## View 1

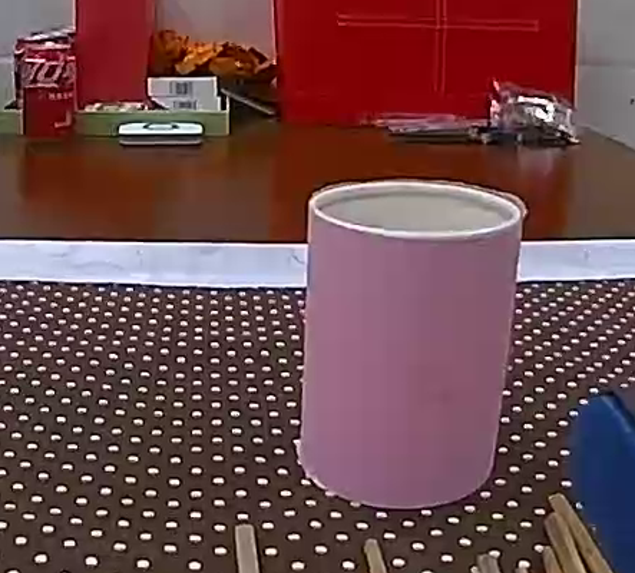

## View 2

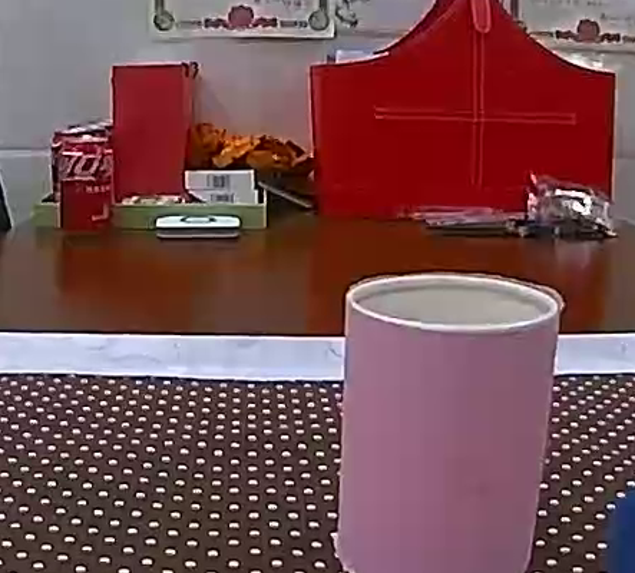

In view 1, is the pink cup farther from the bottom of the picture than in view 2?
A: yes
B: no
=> A
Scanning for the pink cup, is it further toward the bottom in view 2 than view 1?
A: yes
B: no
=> A
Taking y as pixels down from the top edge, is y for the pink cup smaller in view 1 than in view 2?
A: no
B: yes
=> B
